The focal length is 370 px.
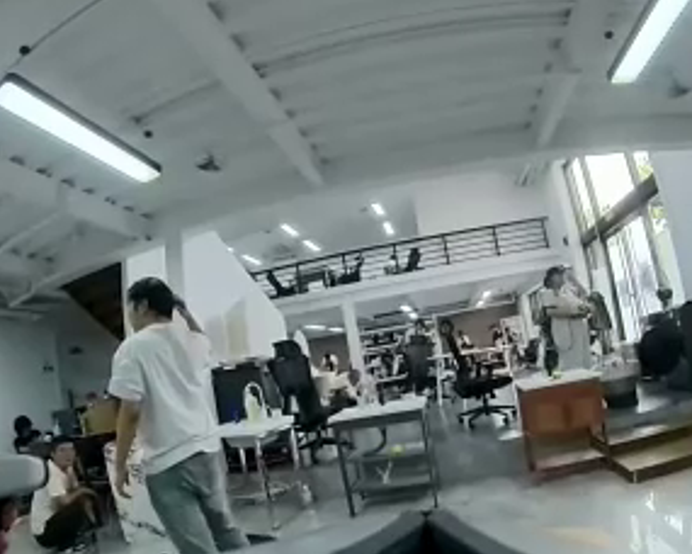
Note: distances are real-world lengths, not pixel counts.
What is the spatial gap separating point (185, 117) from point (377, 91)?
1.322 m

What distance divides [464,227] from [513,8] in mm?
4423

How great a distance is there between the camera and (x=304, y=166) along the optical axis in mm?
2980

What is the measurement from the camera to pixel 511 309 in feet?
18.568

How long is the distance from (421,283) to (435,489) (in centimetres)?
387.3

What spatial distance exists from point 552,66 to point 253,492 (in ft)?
13.433

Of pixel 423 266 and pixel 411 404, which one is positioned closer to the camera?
pixel 411 404

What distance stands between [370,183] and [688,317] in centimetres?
335.6

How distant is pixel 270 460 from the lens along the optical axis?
3319 mm

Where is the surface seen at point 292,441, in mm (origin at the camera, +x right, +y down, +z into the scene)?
(-494, 1380, 2978)

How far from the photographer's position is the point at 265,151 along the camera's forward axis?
10.015 ft

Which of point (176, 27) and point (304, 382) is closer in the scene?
point (176, 27)

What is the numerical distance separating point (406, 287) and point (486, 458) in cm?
358.7

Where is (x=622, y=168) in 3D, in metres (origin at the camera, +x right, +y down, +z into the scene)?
(4.348, -1.911, 4.831)

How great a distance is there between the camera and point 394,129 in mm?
2954

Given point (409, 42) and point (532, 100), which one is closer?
point (409, 42)

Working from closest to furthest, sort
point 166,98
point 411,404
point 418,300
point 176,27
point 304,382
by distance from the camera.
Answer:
point 176,27, point 166,98, point 411,404, point 304,382, point 418,300

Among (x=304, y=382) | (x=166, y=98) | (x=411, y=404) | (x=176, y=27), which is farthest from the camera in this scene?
(x=304, y=382)

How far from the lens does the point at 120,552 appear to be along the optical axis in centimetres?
229.2

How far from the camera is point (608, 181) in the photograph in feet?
16.733

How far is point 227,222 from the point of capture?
12.071 feet

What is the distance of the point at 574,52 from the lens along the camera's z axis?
1864 mm

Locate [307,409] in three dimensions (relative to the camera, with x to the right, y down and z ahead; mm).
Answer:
(-388, 1216, 3306)
